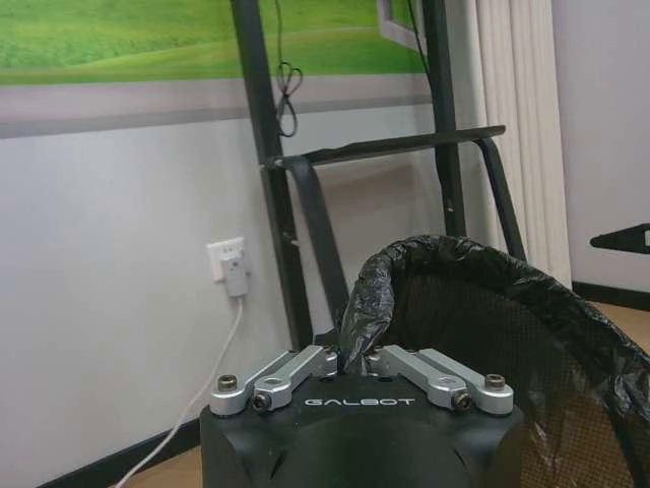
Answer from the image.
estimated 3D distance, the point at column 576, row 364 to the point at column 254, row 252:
0.737 m
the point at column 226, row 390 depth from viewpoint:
0.139 m
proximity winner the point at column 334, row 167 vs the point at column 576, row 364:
The point at column 576, row 364
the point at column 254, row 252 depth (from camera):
0.927 m
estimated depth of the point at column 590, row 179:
1.240 m
